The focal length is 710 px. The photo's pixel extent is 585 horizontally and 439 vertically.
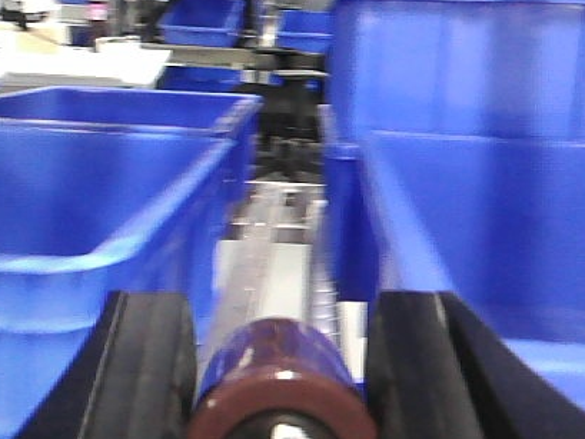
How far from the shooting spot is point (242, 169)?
3.315 feet

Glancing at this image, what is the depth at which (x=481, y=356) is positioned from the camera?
9.8 centimetres

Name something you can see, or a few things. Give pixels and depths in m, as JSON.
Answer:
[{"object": "cylindrical capacitor", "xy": [283, 409], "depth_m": 0.102}, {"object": "tall blue crate", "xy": [494, 59], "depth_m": 0.694}]

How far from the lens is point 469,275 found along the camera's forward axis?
2.296ft

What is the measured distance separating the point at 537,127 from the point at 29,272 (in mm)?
560

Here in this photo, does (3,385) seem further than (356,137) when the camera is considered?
No

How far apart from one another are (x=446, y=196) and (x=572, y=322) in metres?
0.162

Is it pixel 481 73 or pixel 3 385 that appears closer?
pixel 3 385

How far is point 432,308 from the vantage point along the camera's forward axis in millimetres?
111

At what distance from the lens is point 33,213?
2.395ft

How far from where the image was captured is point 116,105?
1.131m

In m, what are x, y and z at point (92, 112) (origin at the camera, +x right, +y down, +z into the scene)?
(-0.328, -0.175, 1.136)

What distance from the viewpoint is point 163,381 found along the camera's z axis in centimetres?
9.4

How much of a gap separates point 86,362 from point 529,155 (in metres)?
0.628

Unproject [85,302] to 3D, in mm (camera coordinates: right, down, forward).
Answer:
(-91, 36, 311)

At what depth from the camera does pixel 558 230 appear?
683 millimetres

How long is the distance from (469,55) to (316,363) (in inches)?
25.21

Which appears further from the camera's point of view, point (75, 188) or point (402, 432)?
point (75, 188)
